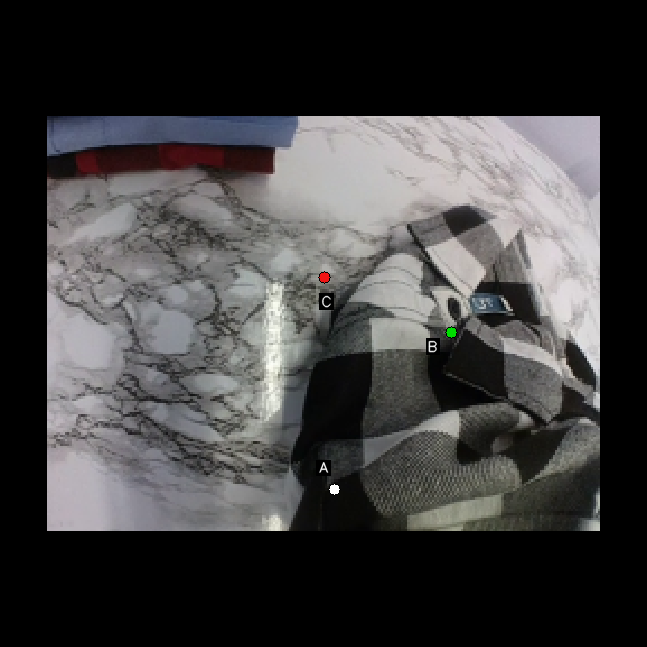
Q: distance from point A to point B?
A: 0.096 meters.
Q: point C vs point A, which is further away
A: Point C.
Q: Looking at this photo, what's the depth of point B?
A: 0.137 meters.
